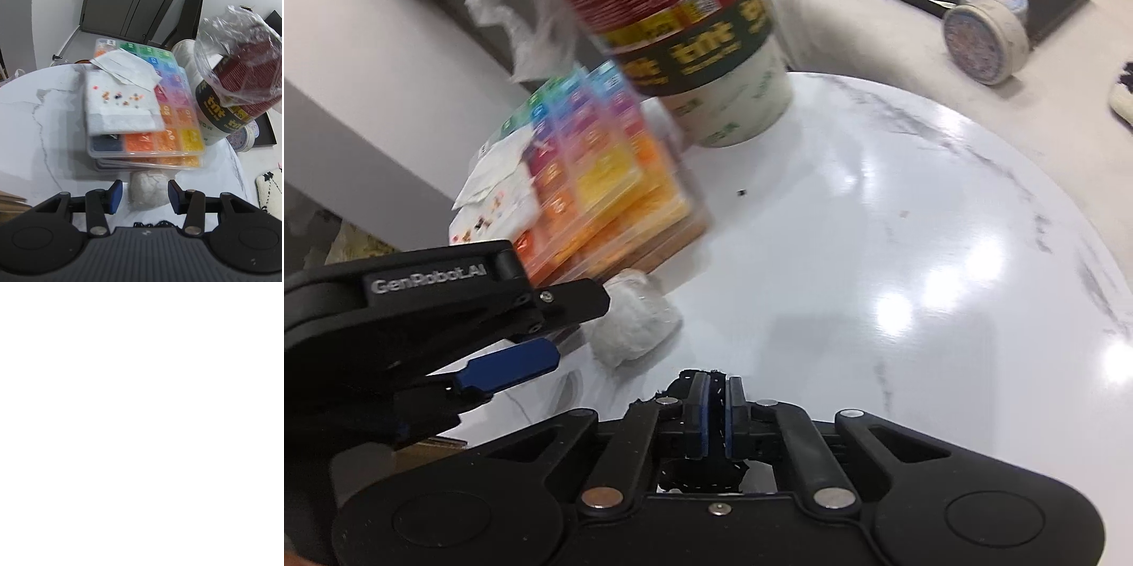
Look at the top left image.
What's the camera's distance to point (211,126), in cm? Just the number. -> 22.2
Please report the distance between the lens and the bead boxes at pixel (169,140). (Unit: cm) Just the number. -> 16.4
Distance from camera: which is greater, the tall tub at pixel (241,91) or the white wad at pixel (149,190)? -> white wad
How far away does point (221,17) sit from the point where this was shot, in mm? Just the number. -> 128
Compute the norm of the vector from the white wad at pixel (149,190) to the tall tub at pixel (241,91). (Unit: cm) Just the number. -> 14.0
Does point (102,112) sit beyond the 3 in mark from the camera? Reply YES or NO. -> YES
